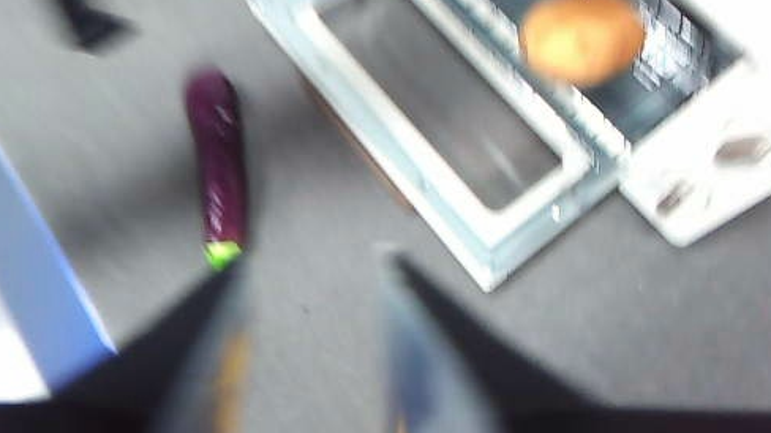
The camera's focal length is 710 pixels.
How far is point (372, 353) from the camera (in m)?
0.51
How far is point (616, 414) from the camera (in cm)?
5.8
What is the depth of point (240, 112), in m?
0.58
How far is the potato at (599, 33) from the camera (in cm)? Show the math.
Actual span ≈ 8.2 cm
Endpoints: (523, 52), (641, 23)
Apparent span = √((641 - 523)² + (52 - 23)²) = 122 px
Depth = focal length · actual span / apparent span = 710 · 8.2 / 122 = 47.7 cm
